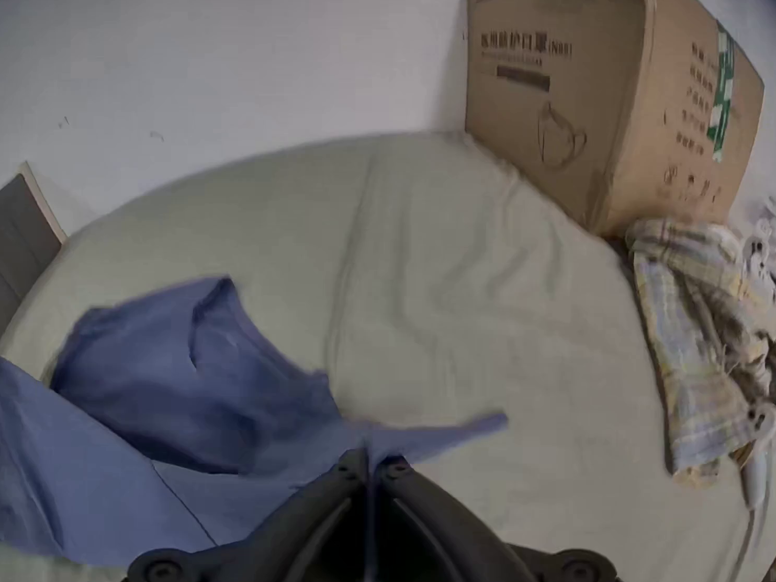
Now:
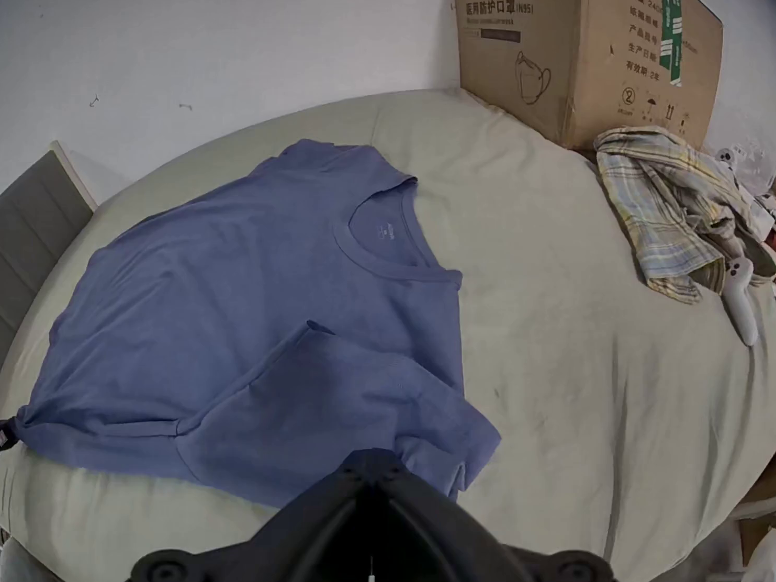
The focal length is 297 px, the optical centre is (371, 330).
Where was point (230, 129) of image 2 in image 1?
[204, 165]
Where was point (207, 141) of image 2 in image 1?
[179, 177]
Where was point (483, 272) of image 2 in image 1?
[491, 497]
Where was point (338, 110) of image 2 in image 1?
[324, 155]
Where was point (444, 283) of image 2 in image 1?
hidden
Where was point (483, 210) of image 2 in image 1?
[501, 374]
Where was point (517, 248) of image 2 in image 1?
[538, 448]
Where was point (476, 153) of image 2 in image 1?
[492, 252]
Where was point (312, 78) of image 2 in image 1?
[298, 112]
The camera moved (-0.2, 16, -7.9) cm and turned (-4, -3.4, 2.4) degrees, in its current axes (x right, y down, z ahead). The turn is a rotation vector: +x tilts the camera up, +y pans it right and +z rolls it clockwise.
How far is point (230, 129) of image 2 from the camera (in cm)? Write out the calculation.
In image 1: (204, 165)
Lens distortion: too large to triangulate
Depth: about 79.8 cm
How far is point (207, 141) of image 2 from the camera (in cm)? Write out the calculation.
In image 1: (179, 177)
Lens distortion: too large to triangulate
Depth: about 81.4 cm
